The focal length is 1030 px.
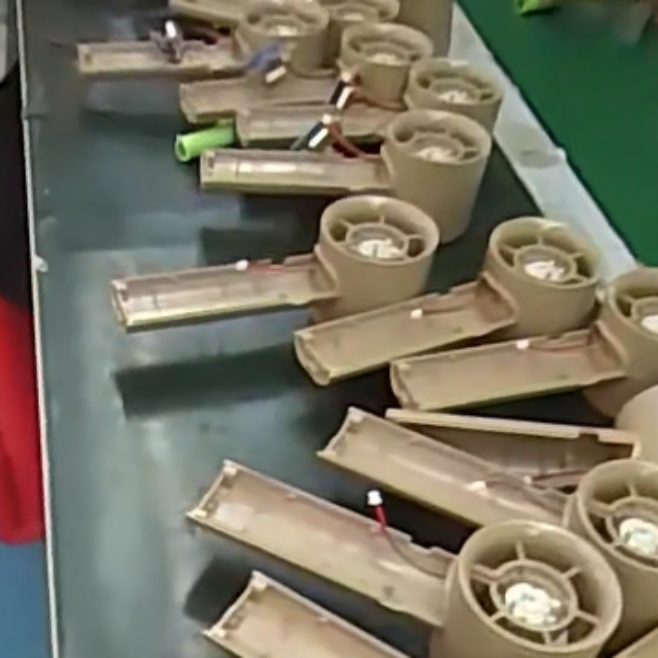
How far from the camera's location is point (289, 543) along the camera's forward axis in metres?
0.399

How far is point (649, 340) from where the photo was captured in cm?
49.2

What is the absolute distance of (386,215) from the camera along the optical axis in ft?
1.745

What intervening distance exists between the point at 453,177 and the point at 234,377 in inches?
6.81

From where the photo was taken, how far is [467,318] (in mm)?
510

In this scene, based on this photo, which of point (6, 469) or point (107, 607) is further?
point (6, 469)

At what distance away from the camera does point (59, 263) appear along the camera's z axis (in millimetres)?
568

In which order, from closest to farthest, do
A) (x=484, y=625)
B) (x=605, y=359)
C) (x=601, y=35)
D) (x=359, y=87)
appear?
(x=484, y=625)
(x=605, y=359)
(x=359, y=87)
(x=601, y=35)

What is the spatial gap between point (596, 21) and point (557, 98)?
0.139 meters

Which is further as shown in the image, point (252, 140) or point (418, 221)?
point (252, 140)

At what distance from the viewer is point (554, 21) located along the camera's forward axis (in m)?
0.923

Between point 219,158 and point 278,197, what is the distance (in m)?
0.039

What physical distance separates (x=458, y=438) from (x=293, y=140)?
0.243 metres

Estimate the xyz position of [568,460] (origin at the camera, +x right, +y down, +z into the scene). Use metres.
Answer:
(0.107, 0.059, 0.463)

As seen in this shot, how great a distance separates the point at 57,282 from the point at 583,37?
0.584 m

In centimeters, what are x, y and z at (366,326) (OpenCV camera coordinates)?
(1.8, -0.1, 50.2)

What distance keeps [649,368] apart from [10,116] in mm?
666

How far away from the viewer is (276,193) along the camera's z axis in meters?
0.603

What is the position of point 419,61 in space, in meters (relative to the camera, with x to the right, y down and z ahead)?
(0.055, -0.162, 0.670)

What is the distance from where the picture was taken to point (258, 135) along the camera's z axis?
0.640 m

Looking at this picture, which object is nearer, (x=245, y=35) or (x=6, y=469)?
(x=245, y=35)

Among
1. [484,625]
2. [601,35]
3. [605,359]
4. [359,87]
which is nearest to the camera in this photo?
[484,625]

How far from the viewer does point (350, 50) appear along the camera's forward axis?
66.4cm
